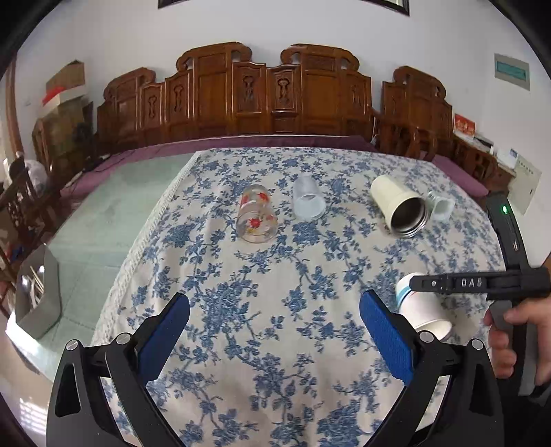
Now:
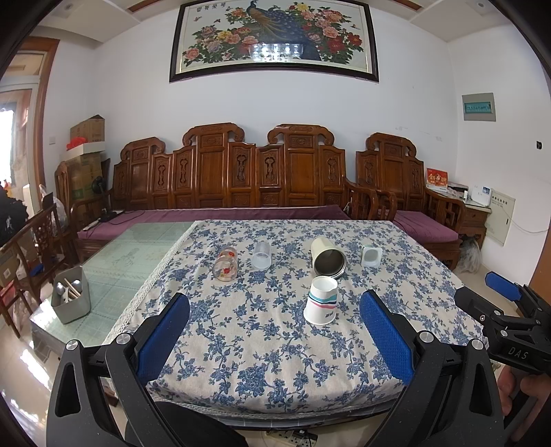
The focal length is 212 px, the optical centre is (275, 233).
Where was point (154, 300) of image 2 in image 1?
[144, 287]
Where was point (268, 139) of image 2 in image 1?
[282, 58]
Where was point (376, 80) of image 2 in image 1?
[407, 13]
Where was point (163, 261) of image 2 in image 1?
[153, 214]
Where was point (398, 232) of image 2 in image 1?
[445, 179]
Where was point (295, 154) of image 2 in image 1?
[314, 77]
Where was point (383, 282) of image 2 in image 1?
[458, 245]
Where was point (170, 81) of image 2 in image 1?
[159, 7]
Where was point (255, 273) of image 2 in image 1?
[301, 226]
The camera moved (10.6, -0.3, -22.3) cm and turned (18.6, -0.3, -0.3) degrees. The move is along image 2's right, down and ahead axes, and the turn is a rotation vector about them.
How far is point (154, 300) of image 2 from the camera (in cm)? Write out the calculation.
Same point in image 1: (144, 287)
Lens distortion: too large to triangulate
Depth by eye ≈ 46.1 cm
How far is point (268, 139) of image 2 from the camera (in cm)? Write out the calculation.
Same point in image 1: (282, 58)
Lens distortion: too large to triangulate
Depth by eye ≈ 154.8 cm
